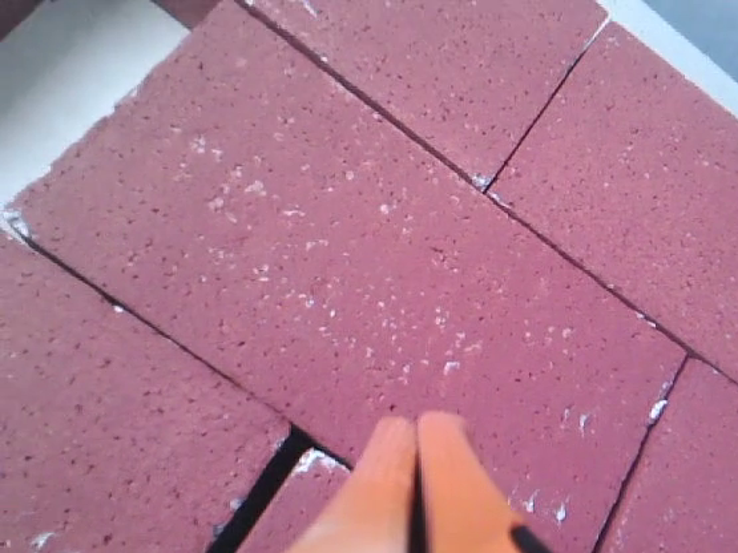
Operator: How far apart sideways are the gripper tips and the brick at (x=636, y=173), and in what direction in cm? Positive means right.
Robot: 9.7
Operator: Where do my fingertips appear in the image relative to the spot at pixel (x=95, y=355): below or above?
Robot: below
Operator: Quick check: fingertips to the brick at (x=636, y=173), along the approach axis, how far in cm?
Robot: 19.0
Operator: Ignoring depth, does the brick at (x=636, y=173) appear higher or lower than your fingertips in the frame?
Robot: higher
